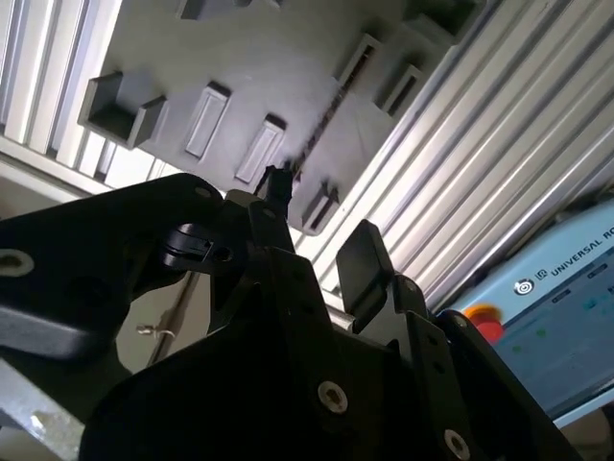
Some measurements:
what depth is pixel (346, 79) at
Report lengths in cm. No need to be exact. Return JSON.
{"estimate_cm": 26}
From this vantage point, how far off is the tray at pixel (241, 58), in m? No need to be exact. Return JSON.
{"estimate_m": 0.27}
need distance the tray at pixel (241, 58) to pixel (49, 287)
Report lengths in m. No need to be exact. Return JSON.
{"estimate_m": 0.24}
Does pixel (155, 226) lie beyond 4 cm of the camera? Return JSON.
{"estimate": true}
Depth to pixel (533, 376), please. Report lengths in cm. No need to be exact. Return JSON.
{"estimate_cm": 39}
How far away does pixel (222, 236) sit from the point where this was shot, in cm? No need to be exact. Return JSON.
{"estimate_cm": 10}
